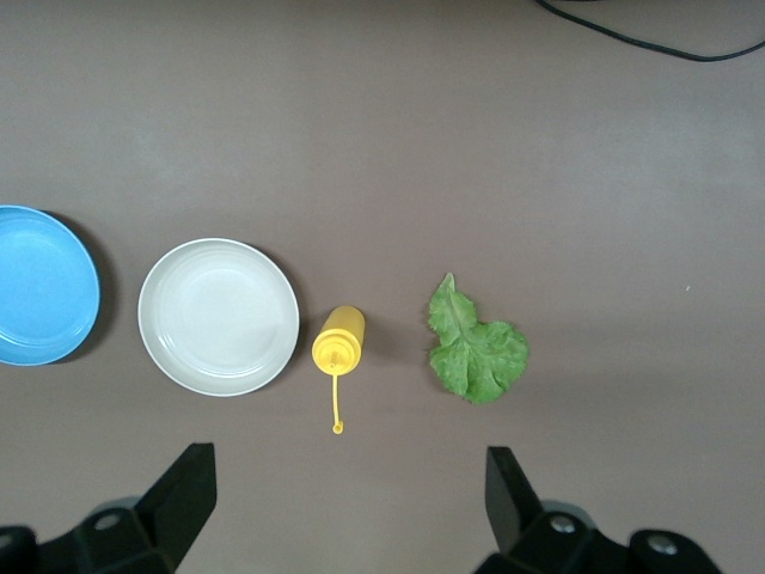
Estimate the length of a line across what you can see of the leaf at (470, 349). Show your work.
True span ~ 14.3 cm
Edge pixels: (428, 313), (511, 384)
Apparent span = sqrt((511 - 428)**2 + (384 - 313)**2) = 109 px
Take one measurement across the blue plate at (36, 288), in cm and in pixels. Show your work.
True span ~ 18.3 cm
Edge pixels: (50, 215), (50, 362)
Apparent span = 362 - 215 = 147 px
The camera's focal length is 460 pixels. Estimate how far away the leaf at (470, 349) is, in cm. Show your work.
Distance = focal length * true span / apparent span = 460 * 14.3 / 109 = 60.3 cm
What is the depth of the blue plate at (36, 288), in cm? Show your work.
Distance = focal length * true span / apparent span = 460 * 18.3 / 147 = 57.3 cm
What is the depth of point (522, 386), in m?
0.603
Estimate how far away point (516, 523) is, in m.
0.114
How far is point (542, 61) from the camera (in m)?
0.541
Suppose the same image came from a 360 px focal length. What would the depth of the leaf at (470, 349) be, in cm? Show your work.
Distance = focal length * true span / apparent span = 360 * 14.3 / 109 = 47.2 cm
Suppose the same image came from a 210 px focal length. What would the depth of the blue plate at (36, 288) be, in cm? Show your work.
Distance = focal length * true span / apparent span = 210 * 18.3 / 147 = 26.1 cm
